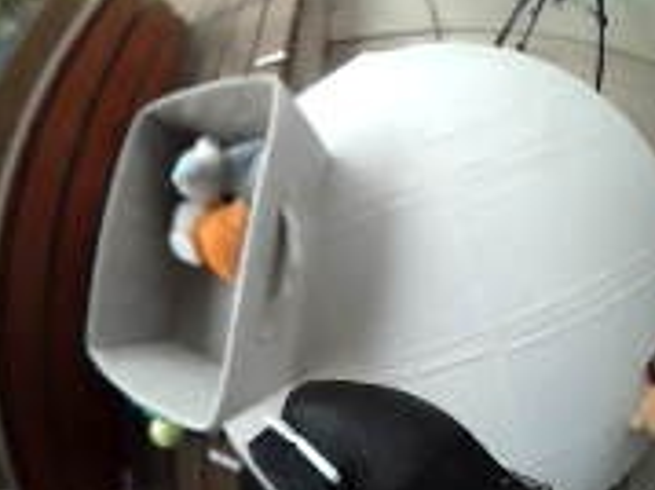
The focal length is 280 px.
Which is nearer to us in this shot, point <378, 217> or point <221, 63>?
Point <378, 217>.
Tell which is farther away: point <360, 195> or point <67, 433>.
Point <67, 433>.
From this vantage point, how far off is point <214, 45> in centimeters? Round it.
Roughly 95 centimeters.
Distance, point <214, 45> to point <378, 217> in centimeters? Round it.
Roughly 113 centimeters.
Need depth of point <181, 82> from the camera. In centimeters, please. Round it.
Roughly 95 centimeters.
